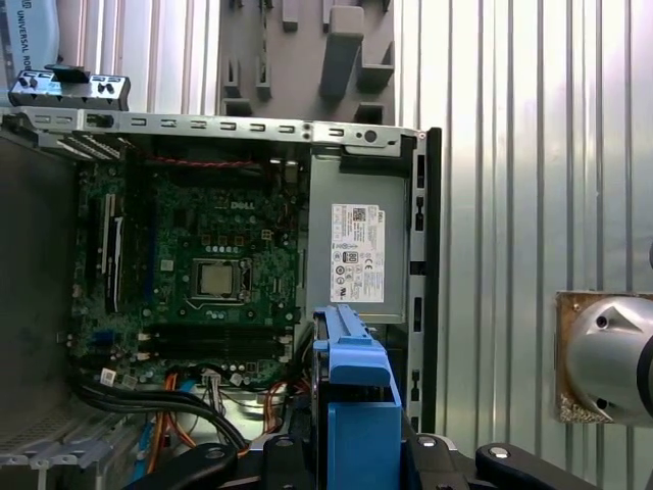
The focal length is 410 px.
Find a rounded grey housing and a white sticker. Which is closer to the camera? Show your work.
Rounded grey housing: pixel (608, 361), depth: about 43.1 cm
White sticker: pixel (357, 224), depth: about 32.1 cm
Comparison: 32.1 < 43.1
Answer: white sticker
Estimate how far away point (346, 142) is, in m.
0.309
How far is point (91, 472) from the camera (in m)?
0.309
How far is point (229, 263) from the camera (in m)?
0.446
